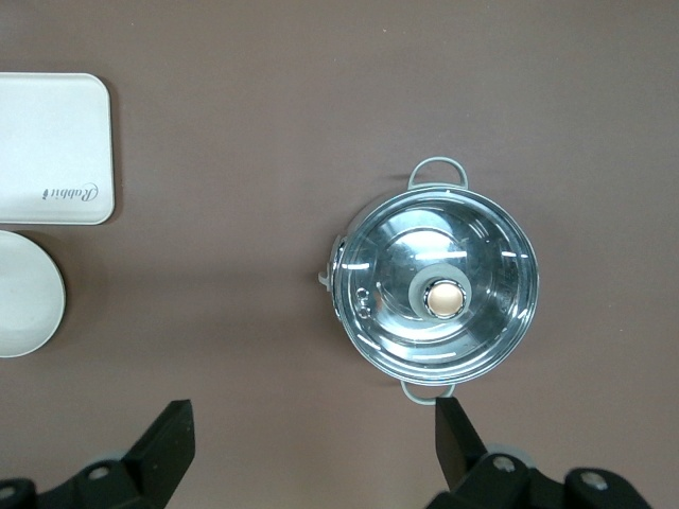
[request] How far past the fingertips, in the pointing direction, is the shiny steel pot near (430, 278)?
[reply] About 28.9cm.
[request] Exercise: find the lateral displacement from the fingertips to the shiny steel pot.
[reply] 11.0cm to the right.
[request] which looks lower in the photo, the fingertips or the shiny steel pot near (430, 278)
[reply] The fingertips.
